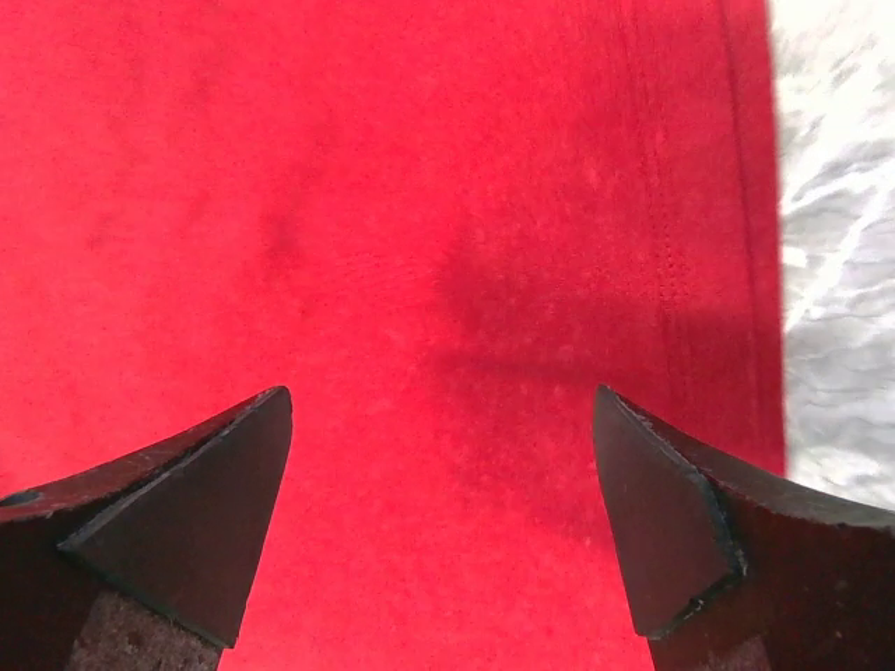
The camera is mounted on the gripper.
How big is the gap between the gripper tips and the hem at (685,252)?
8 cm.
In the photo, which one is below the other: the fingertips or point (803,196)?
The fingertips.
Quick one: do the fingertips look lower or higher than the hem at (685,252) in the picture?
Lower.
